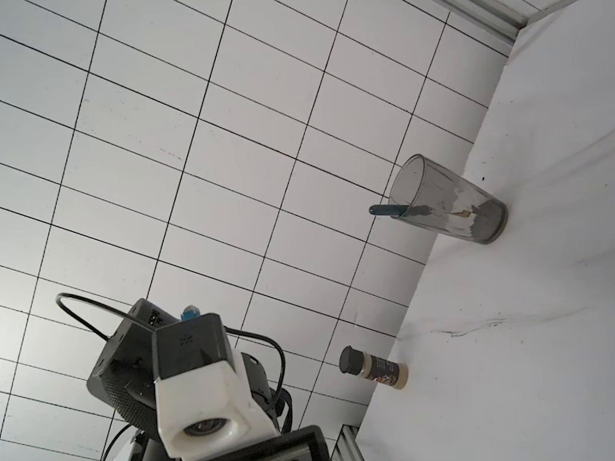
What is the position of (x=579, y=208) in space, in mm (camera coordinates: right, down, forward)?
(291, -19, 440)

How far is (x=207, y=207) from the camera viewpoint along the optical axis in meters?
0.65

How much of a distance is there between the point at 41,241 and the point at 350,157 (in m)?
0.52

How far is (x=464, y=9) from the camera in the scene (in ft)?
2.25

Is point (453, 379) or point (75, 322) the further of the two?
point (75, 322)

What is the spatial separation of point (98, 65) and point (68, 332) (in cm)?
39.5

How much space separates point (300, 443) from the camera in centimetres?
20.0

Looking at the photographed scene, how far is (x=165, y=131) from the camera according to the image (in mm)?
624

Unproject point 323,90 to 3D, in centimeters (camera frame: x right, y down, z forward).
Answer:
(2.3, -20.9, 66.9)

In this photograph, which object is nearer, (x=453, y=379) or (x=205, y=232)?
(x=453, y=379)

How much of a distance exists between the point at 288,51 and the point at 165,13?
188 millimetres

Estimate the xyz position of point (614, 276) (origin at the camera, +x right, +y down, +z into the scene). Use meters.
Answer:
(0.284, 0.042, 0.375)

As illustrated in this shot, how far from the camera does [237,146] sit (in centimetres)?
64.9

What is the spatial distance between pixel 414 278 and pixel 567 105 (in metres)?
0.34

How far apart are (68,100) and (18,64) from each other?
0.254 feet

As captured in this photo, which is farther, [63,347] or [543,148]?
[63,347]

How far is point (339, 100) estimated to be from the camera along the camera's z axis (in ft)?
2.22

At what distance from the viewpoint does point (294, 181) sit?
675 millimetres

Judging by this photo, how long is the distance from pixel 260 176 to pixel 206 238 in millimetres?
132

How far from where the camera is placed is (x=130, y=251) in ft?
2.07

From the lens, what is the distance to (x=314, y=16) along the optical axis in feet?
2.14
